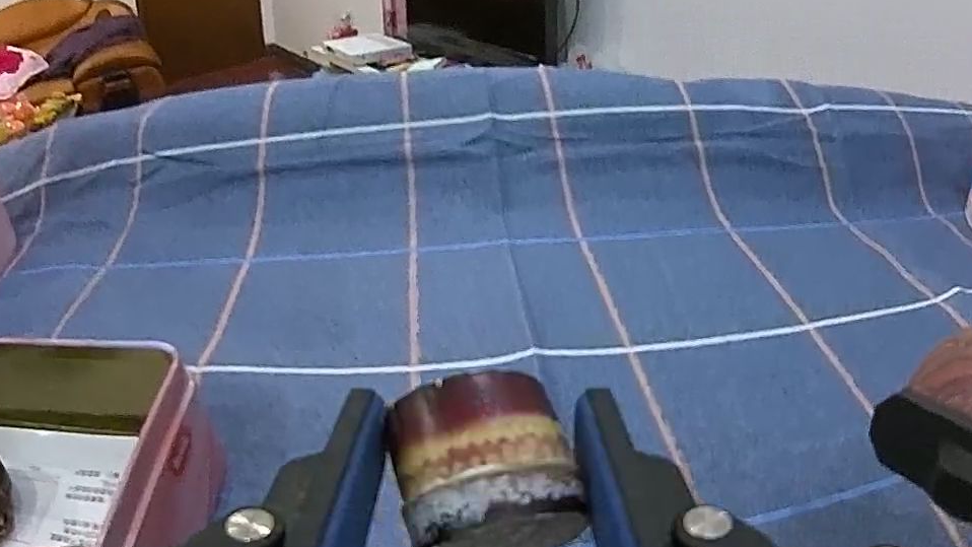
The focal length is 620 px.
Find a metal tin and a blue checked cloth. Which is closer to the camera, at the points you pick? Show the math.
Metal tin: at (487, 474), depth ≈ 9.6 cm
Blue checked cloth: at (747, 258), depth ≈ 30.9 cm
Compare the depths: 9.6 < 30.9
Answer: metal tin
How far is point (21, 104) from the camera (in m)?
2.087
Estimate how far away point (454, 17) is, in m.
1.874
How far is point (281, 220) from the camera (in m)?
0.342
